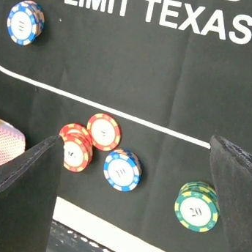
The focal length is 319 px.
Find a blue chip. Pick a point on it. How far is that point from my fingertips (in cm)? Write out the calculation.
Where the fingertips would meet: at (133, 160), depth ≈ 14.8 cm
Blue chip: at (121, 170), depth ≈ 31.7 cm
Ahead = object depth - fingertip depth = 31.7 - 14.8 = 16.9 cm
Right of the fingertips ≈ -1.4 cm
Down from the fingertips ≈ 4.0 cm
Total distance = sqrt(ahead^2 + right^2 + down^2) = sqrt(16.9^2 + (-1.4)^2 + 4.0^2) = 17.4 cm
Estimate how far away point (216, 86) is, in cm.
27.2
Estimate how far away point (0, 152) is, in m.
0.386
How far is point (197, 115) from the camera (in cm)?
28.5
